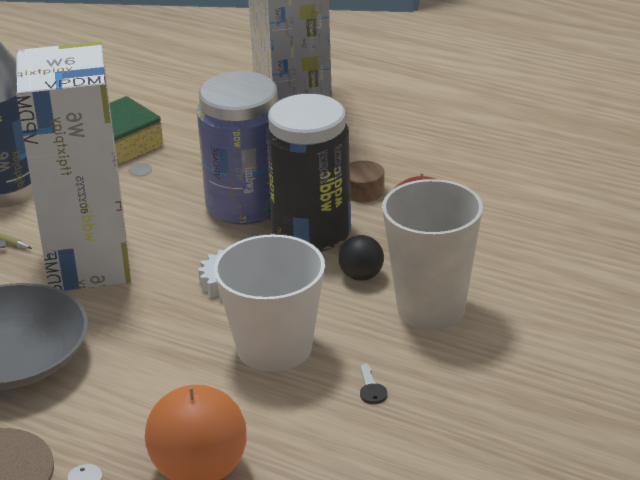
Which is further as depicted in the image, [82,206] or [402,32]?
[402,32]

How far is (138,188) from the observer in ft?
4.711

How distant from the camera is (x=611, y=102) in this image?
1544 mm

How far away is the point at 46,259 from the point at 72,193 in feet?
0.230

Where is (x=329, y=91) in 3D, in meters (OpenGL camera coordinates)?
(0.009, 0.140, -1.408)

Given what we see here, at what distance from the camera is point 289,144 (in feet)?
4.185

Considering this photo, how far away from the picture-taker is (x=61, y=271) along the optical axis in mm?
1289

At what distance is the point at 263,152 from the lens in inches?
52.56

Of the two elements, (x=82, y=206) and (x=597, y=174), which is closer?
(x=82, y=206)

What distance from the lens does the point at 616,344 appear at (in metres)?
1.215

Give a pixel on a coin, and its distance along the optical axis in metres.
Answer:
[140, 169], 1.461 metres

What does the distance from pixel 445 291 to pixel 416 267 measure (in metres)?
0.035

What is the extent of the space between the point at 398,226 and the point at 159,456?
26.9cm

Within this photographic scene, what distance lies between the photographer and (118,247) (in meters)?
1.284

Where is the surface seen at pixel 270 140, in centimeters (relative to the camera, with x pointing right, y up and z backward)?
(-4.3, 8.6, -128.9)

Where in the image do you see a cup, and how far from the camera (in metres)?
(431,256), 1.185 metres

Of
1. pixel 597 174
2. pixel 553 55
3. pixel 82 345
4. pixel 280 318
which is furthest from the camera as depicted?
pixel 553 55

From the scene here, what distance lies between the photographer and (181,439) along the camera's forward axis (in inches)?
41.48

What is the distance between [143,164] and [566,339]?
1.561ft
